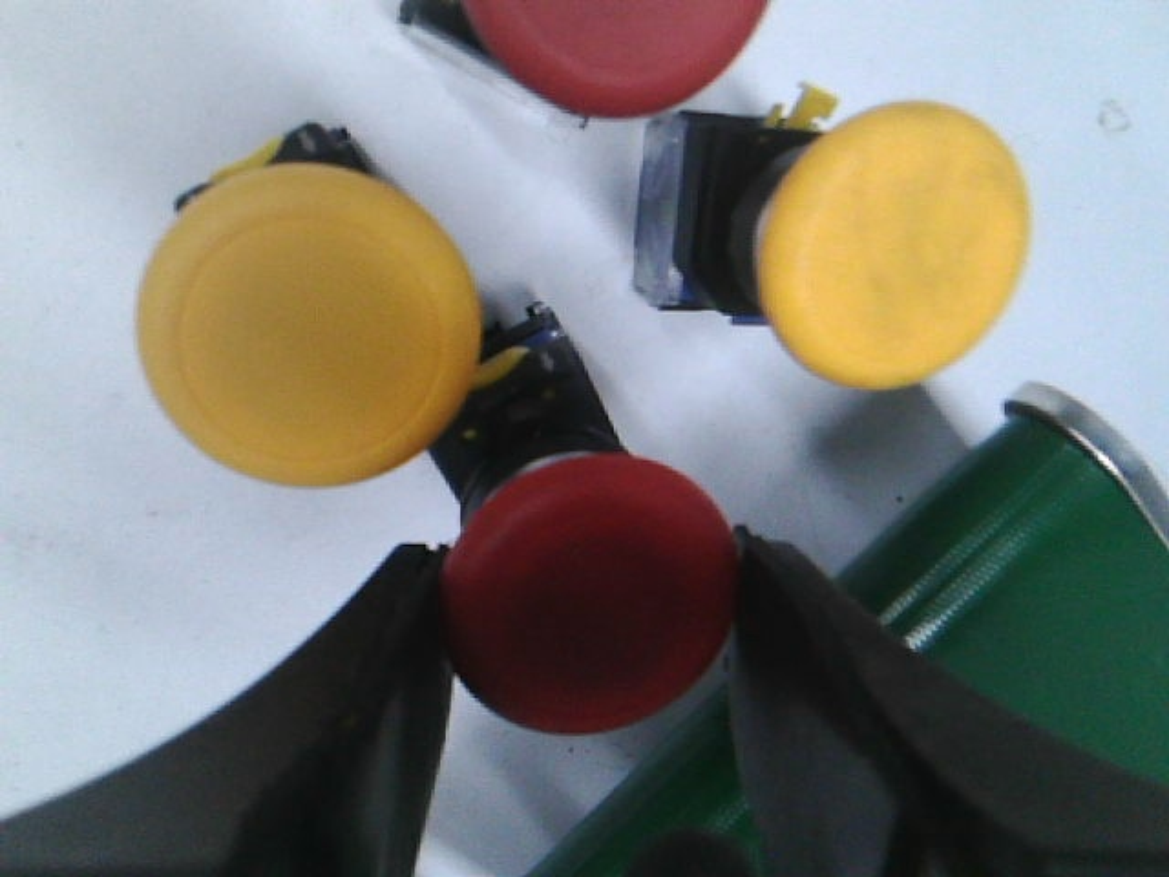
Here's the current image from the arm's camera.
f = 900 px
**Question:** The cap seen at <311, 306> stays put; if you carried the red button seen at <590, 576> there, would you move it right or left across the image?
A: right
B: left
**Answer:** B

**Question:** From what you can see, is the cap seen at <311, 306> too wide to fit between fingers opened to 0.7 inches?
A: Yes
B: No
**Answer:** A

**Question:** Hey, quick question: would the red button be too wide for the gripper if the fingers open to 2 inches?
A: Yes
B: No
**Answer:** B

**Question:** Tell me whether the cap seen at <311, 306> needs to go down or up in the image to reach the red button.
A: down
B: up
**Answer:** A

